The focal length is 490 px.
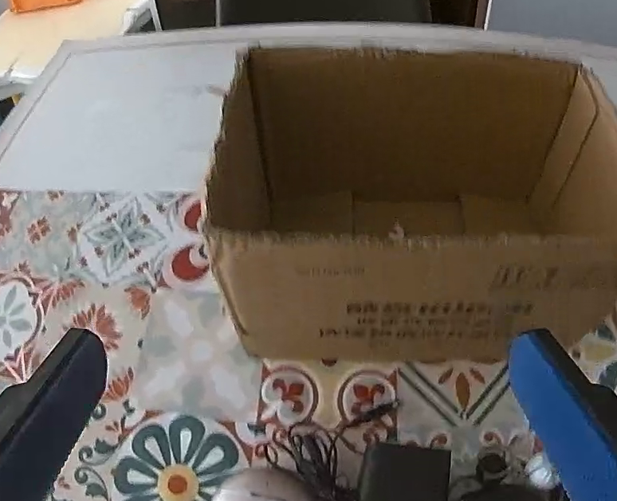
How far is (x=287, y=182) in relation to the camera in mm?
392

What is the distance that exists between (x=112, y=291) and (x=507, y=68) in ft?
1.098

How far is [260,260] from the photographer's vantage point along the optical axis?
22.2 centimetres

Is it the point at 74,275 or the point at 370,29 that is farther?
the point at 370,29

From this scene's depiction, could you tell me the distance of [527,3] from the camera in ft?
3.023

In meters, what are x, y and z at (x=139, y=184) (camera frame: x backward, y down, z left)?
(-0.437, -0.060, 0.159)

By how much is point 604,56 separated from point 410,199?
1.357ft

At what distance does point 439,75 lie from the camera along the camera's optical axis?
11.62 inches

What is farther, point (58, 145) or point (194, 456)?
point (58, 145)

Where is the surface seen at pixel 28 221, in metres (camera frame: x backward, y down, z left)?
(-0.416, -0.021, 0.269)

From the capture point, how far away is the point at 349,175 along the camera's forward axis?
38.1 centimetres

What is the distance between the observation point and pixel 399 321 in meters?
0.269

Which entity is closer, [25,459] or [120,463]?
[25,459]

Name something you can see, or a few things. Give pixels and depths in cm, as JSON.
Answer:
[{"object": "table", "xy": [155, 99], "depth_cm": 51.4}]

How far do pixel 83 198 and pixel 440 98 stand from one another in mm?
331

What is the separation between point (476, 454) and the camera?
0.939 ft

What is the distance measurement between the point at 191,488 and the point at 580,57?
2.112 feet

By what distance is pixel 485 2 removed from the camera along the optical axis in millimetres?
961
